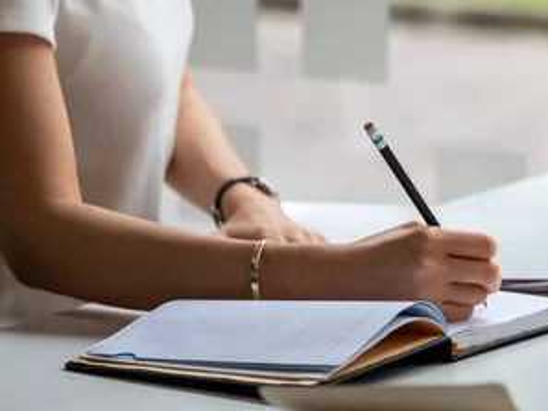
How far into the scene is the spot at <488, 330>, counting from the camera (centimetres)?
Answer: Estimated at 173.3 cm.
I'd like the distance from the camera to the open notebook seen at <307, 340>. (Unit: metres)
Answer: Close to 1.655 m.
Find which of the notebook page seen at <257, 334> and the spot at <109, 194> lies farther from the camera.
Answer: The spot at <109, 194> is deeper.
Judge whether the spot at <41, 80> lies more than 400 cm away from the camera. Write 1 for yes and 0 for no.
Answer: 0
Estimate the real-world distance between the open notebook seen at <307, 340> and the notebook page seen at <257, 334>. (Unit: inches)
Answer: About 1.7 in apart.
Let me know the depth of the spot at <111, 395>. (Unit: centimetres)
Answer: 163.4 cm, roughly.
